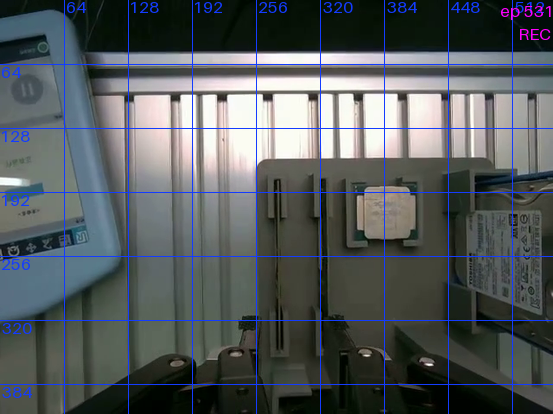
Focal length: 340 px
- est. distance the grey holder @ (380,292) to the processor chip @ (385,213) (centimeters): 6.9
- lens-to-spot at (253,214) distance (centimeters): 29.4
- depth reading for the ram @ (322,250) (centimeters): 27.5
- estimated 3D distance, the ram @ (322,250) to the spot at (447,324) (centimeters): 13.1
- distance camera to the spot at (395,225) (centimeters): 27.8
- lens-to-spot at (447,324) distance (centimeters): 29.2
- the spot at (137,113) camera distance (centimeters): 29.3
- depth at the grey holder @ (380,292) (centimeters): 29.0
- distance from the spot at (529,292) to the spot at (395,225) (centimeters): 10.0
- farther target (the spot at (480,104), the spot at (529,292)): spot at (480,104)
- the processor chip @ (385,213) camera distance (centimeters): 27.7
